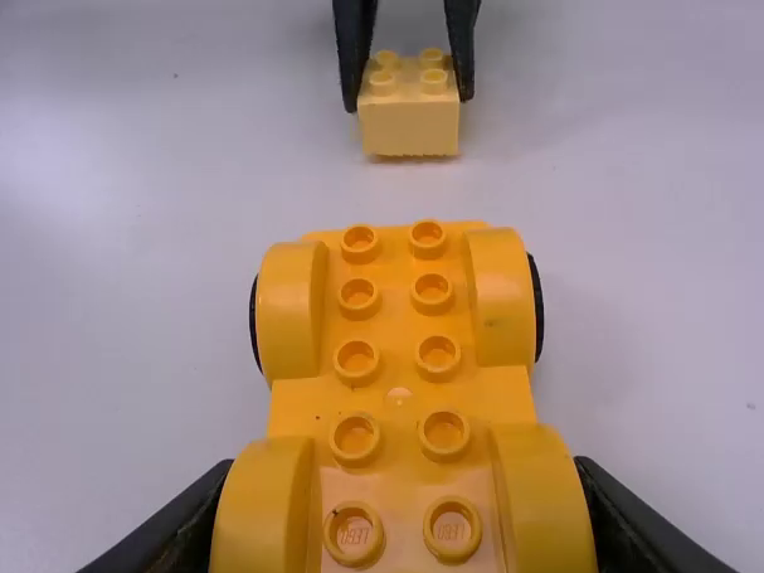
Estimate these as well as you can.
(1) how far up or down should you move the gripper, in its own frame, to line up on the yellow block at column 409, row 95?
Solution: up by 2.6 in
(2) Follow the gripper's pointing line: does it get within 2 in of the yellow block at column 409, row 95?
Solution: nope
